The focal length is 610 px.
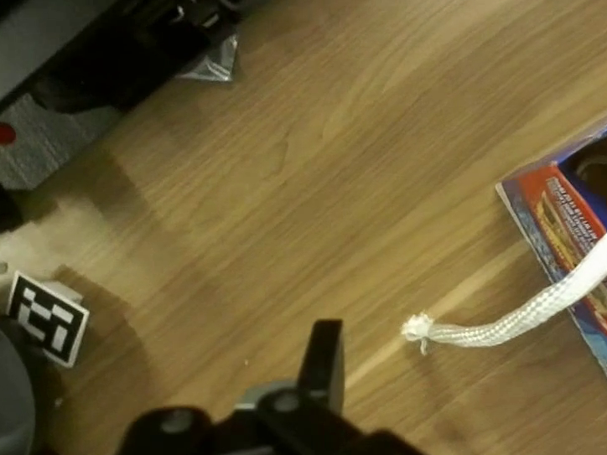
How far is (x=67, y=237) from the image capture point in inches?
22.02

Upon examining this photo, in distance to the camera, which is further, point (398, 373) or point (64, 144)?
point (64, 144)

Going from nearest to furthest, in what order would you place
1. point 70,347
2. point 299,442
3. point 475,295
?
1. point 299,442
2. point 475,295
3. point 70,347

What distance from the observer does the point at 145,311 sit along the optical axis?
552 millimetres

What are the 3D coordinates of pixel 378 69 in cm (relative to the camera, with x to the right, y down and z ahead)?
(6.3, -13.1, 51.6)

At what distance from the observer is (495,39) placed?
501mm

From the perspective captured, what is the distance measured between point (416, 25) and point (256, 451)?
46.1cm

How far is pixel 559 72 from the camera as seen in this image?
0.494 meters

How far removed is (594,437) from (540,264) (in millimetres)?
160

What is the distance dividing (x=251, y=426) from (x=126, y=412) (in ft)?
1.584

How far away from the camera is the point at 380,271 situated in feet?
1.712

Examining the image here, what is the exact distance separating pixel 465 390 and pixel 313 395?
1.412 ft

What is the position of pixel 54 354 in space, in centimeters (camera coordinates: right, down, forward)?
(-20.7, 10.8, 55.1)

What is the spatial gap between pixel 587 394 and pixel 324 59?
0.364m

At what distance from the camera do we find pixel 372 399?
1.727 feet

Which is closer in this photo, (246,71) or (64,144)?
(246,71)

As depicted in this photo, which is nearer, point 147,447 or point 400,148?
point 147,447

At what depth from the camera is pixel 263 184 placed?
0.534 meters

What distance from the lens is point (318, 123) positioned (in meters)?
0.525

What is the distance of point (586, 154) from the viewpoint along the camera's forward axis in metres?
0.488

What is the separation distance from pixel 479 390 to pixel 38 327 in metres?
0.375

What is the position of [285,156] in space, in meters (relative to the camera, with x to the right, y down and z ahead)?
(-0.014, -0.060, 0.530)

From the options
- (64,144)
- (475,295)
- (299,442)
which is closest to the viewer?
(299,442)
